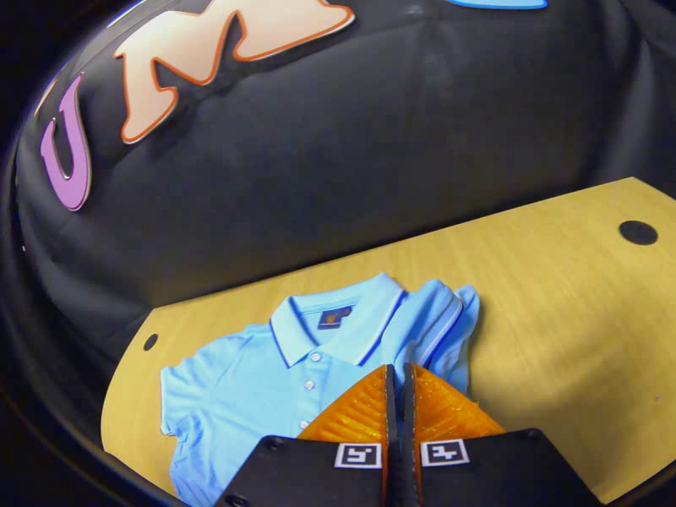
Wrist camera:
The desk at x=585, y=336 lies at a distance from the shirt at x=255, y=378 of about 33.6 centimetres.
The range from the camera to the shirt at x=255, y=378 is 26.8 centimetres.
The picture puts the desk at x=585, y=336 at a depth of 14.5 centimetres.
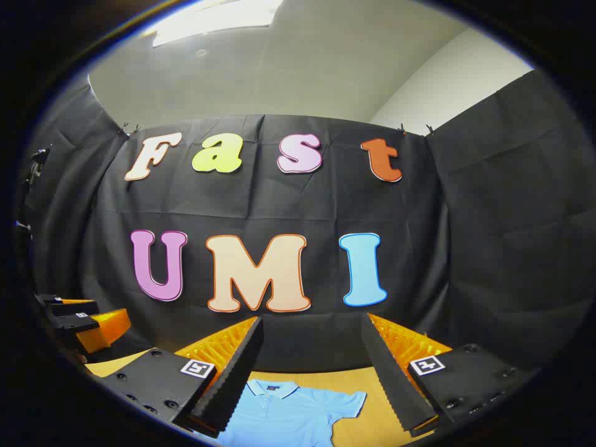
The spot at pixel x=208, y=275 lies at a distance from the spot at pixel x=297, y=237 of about 35.8 centimetres.
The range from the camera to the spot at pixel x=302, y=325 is 59.9 centimetres.
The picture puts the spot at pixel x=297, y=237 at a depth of 69.4 centimetres.
